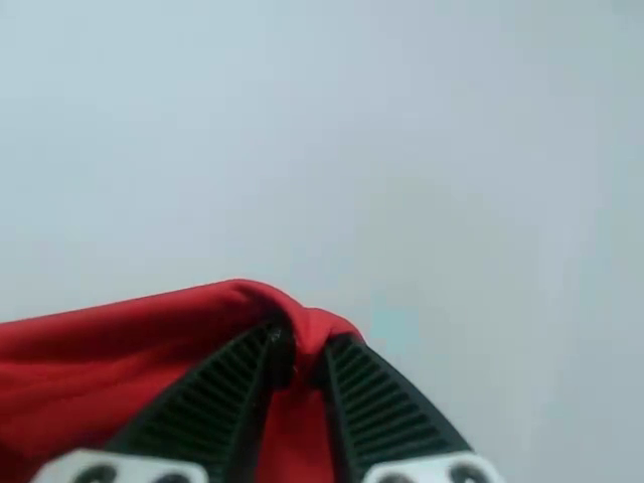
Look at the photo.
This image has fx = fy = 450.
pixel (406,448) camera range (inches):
3.3
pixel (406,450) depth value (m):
0.084
